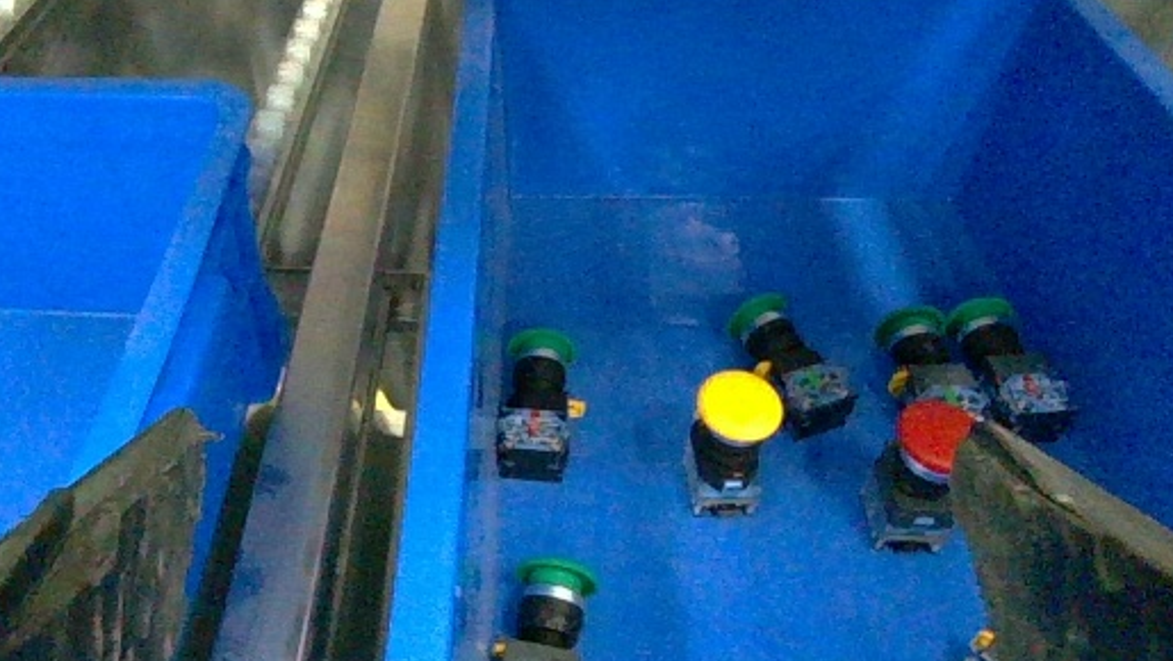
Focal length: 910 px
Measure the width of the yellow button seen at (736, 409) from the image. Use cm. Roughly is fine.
4 cm.
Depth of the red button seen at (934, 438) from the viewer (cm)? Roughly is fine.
40 cm.
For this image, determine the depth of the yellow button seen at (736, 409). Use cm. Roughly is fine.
42 cm.
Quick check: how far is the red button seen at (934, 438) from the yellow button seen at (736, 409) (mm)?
85 mm.
